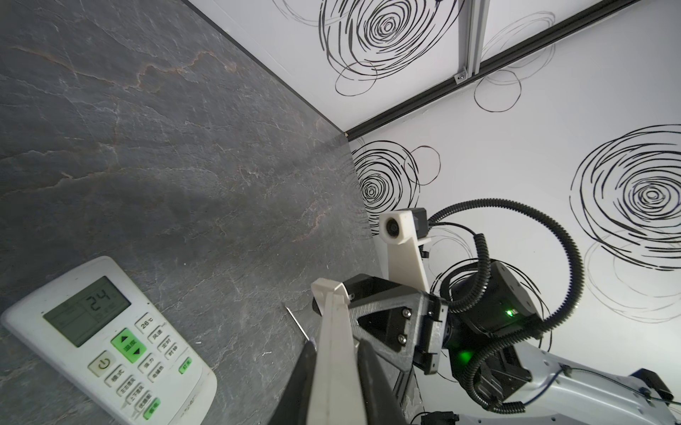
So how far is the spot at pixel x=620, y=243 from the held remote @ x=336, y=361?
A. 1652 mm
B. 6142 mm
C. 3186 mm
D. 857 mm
D
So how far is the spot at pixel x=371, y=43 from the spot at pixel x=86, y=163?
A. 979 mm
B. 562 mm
B
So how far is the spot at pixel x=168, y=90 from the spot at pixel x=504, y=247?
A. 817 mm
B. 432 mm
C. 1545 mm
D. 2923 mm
A
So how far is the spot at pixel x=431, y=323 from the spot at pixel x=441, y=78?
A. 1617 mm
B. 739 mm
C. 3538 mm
B
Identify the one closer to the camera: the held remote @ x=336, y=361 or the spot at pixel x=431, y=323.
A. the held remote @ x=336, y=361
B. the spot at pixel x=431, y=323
A
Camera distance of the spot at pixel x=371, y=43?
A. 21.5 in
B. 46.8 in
A
